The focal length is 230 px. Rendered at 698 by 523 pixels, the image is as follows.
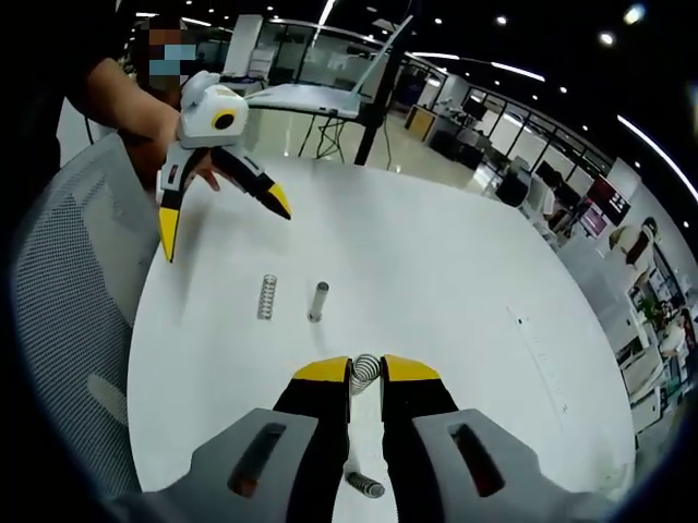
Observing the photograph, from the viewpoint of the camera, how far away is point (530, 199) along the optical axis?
2050 mm

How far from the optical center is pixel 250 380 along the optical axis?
0.176 meters

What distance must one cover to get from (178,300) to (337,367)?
0.222m

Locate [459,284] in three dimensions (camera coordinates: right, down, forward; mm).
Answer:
(172, 46, 367)

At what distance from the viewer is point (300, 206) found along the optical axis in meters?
0.384

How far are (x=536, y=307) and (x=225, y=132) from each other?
2.080 feet

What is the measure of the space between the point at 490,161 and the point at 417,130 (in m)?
1.881

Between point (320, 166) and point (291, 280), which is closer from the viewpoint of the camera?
point (291, 280)

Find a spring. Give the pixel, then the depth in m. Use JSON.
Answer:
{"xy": [365, 368], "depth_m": 0.116}

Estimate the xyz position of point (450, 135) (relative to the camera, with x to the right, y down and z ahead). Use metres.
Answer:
(1.947, -2.587, 4.111)

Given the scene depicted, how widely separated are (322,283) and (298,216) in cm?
18.9

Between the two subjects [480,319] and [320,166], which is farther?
[320,166]

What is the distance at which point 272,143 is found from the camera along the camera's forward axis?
215.1 centimetres

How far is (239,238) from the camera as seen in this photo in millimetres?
293

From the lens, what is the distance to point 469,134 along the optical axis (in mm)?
4040

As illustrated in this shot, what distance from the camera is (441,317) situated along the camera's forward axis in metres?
0.303

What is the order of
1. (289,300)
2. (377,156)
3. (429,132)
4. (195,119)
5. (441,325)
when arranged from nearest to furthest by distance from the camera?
1. (195,119)
2. (289,300)
3. (441,325)
4. (377,156)
5. (429,132)

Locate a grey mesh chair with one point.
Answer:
(65,316)

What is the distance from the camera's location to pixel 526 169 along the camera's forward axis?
3570 millimetres
